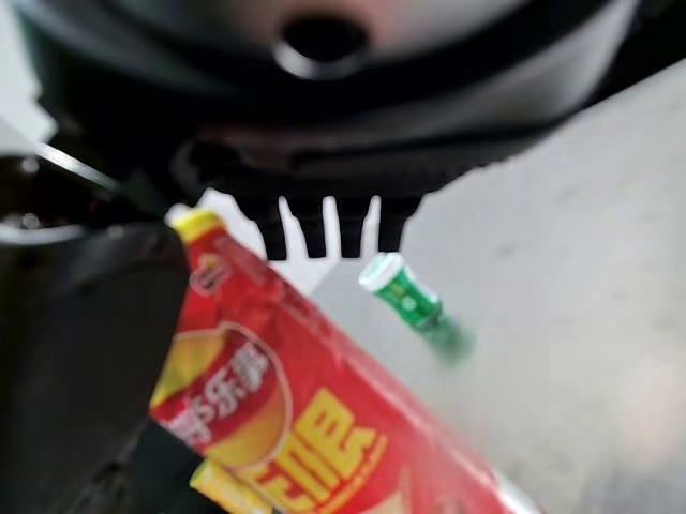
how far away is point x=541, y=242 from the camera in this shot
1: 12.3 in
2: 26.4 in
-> 1
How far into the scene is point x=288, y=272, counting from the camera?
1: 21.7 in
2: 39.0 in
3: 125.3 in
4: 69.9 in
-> 2
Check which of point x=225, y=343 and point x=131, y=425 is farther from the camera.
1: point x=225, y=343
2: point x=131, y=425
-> 1
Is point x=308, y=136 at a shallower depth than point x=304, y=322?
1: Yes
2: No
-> 1
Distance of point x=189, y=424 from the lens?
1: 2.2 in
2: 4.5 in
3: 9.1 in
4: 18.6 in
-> 2
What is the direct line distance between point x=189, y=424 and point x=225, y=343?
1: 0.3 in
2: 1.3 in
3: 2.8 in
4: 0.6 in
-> 2
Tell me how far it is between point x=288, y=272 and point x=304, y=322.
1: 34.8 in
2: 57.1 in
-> 1
